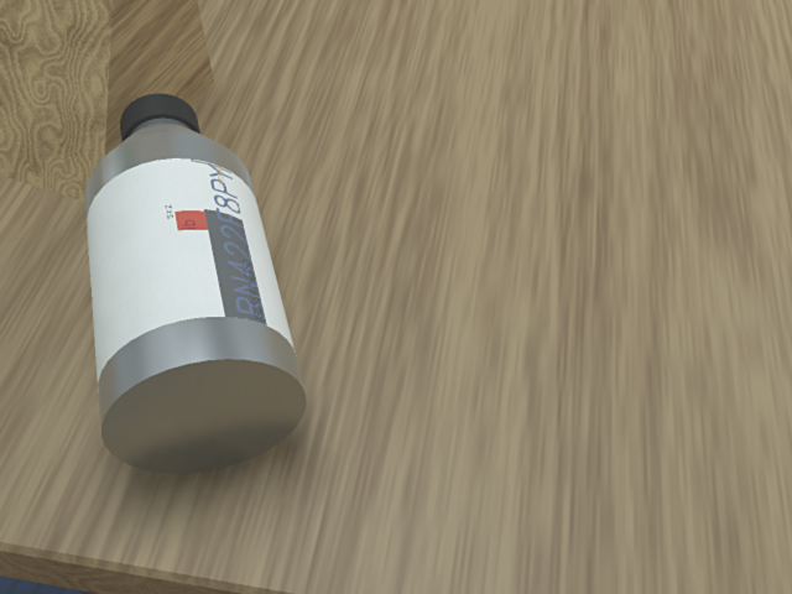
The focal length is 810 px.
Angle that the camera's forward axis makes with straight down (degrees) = 39
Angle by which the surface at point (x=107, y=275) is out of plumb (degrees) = 46
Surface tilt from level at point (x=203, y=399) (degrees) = 90
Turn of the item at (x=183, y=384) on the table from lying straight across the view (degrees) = 74
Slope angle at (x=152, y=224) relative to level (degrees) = 7
